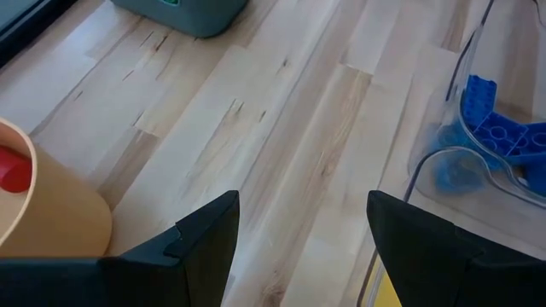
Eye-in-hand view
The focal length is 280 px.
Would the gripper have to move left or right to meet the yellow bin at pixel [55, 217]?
left
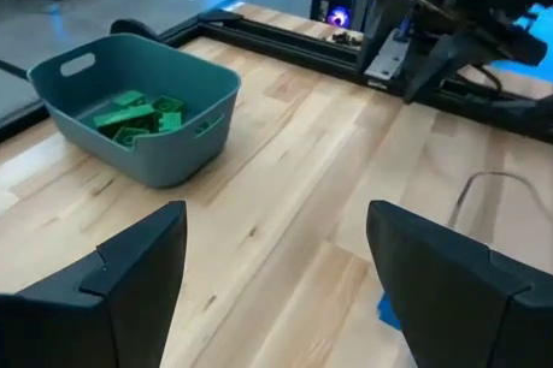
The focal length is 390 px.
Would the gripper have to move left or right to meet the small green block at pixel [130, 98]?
left
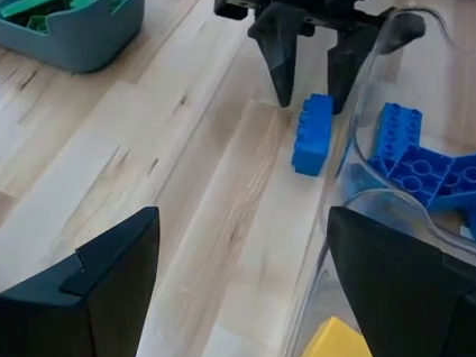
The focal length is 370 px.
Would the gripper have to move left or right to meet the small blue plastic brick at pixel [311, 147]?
right
